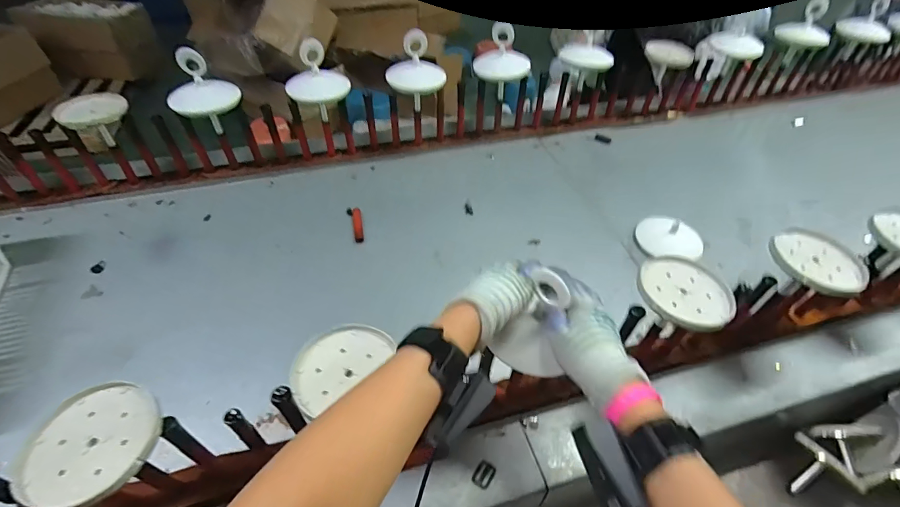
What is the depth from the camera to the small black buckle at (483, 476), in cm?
55.2
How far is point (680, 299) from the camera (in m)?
0.529
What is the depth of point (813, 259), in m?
0.566
